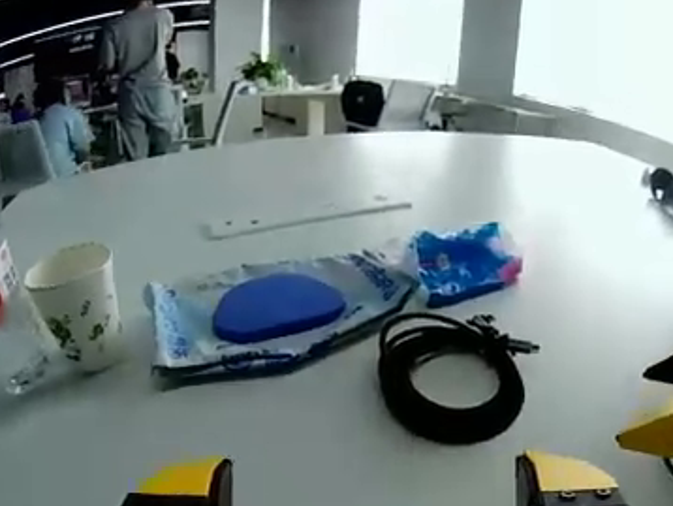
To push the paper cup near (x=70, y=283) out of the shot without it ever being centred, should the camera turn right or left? Right
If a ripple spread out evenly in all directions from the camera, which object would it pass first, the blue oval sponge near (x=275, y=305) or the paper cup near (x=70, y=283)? The paper cup
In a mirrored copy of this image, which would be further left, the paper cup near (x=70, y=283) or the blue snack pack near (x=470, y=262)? The blue snack pack
